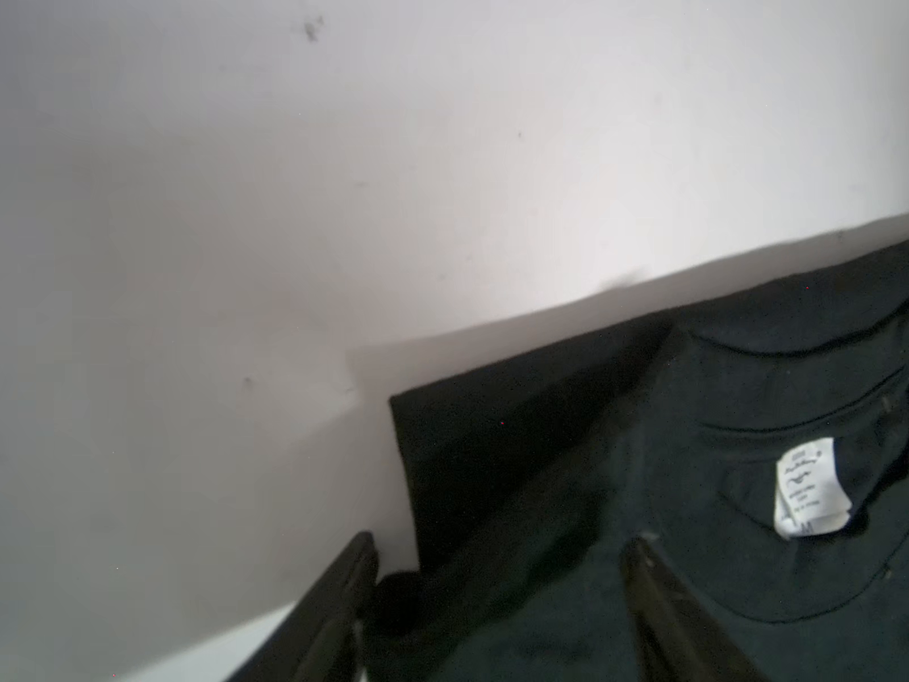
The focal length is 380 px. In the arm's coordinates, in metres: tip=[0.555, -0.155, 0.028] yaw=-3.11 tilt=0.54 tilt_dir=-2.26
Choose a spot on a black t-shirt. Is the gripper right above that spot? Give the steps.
Black t-shirt: at (889, 318)
Where the gripper would land: (491, 530)
Gap right in the picture ~ 0.154 m
Gap up in the picture ~ 0.051 m
Picture right, in the arm's axes = (cos(yaw), sin(yaw)) = (cos(-3.11), sin(-3.11)) = (-1.000, -0.032)
Picture up, in the arm's axes = (-sin(yaw), cos(yaw)) = (0.032, -1.000)
Move = gap right * picture right + gap up * picture up = 0.154 * (-1.000, -0.032) + 0.051 * (0.032, -1.000) = (-0.152, -0.056) m
Goal = tip + move = (0.555, -0.155) + (-0.152, -0.056) = (0.403, -0.211) m
Distance to move = sqrt((-0.152)**2 + (-0.056)**2) = 0.162 m
Lined up (within 0.02 m)? 0.162 >= 0.02, so no
